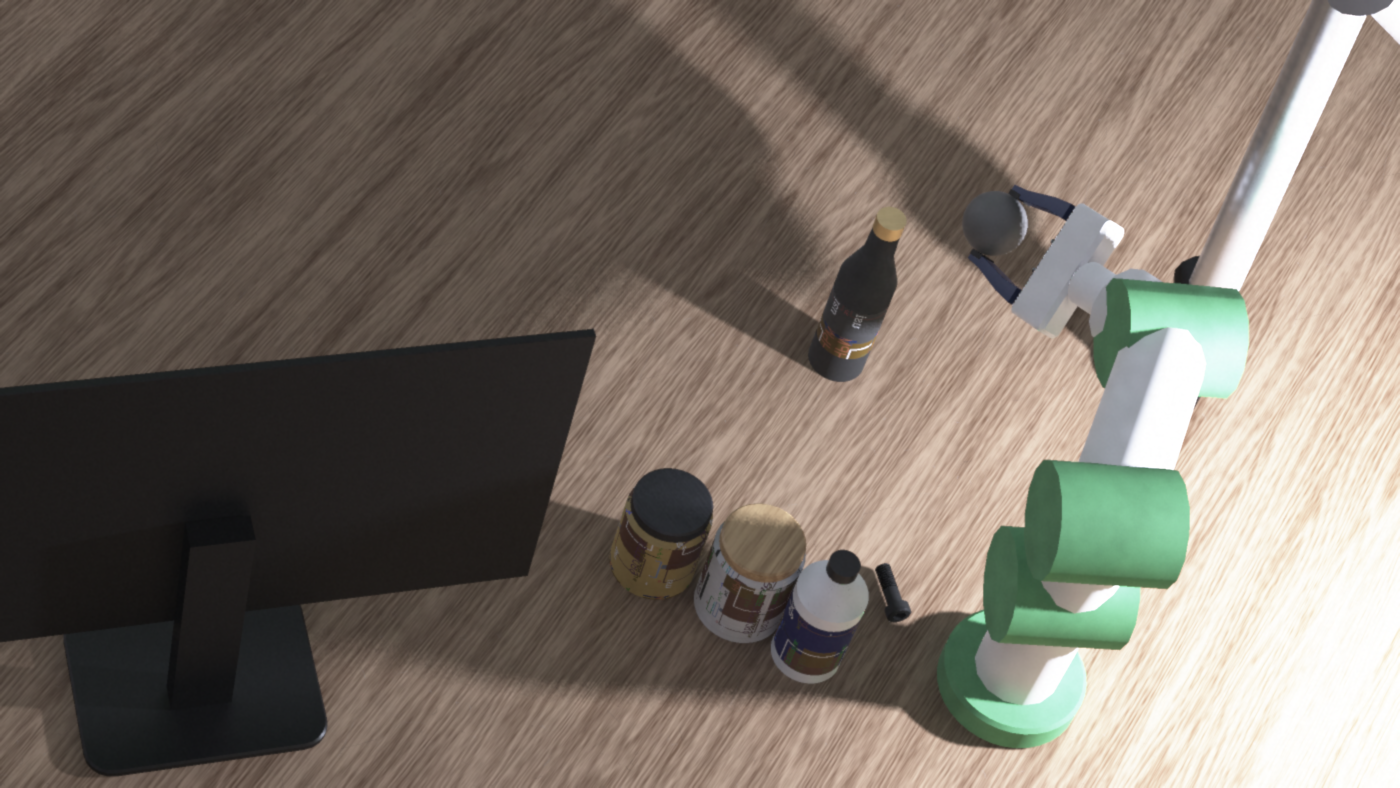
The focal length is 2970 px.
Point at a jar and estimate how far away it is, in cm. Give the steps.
Location: (662, 534)
Endpoints: (641, 596), (683, 471)
Apparent span = √((683 - 641)² + (596 - 471)²) = 132 px
Real span ≈ 13.0 cm
Distance = focal length × real span / apparent span = 2970 × 13.0 / 132 = 292.5 cm
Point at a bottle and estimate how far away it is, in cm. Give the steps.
Location: (858, 302)
Endpoints: (834, 282), (889, 304)
Apparent span = √((889 - 834)² + (304 - 282)²) = 59 px
Real span ≈ 6.0 cm
Distance = focal length × real span / apparent span = 2970 × 6.0 / 59 = 302.0 cm
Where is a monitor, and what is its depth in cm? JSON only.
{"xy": [262, 523], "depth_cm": 251.4}
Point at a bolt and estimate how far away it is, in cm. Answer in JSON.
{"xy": [892, 595], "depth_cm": 289.9}
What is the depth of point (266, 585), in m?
2.597
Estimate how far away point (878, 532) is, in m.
2.965
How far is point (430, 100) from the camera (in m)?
3.183
